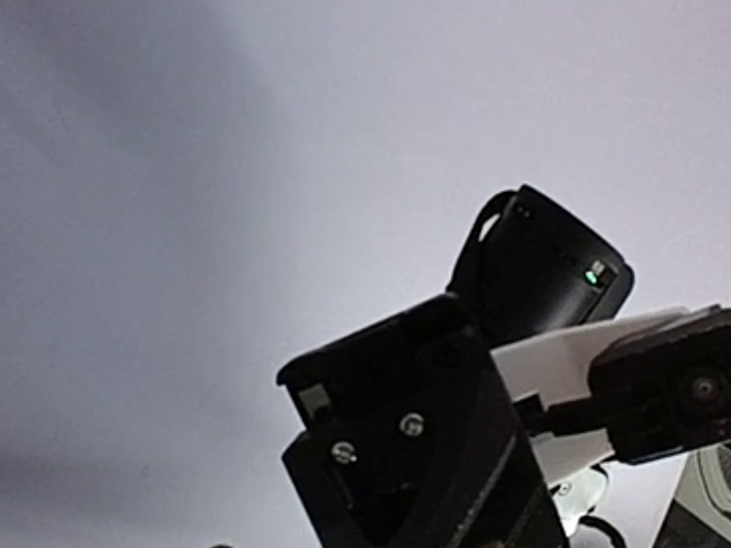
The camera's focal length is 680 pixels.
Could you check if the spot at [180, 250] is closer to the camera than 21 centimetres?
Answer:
No
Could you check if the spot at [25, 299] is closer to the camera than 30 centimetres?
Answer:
No
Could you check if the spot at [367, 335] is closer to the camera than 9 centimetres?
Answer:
No
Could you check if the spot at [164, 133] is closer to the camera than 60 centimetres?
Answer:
Yes
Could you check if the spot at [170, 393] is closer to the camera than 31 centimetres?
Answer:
No
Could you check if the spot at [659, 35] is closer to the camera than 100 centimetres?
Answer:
Yes
